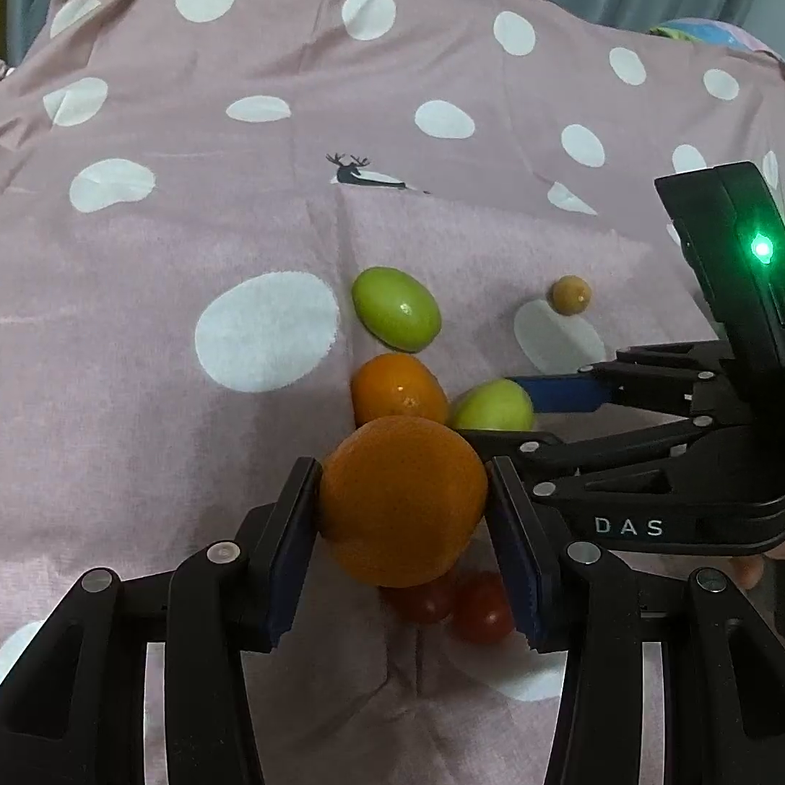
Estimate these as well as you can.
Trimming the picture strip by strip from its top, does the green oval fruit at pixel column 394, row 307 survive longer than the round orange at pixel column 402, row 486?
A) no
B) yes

A)

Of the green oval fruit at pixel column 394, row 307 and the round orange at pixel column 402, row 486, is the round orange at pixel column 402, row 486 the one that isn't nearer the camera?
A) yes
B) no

B)

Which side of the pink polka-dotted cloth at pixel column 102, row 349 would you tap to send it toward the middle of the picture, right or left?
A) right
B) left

B)

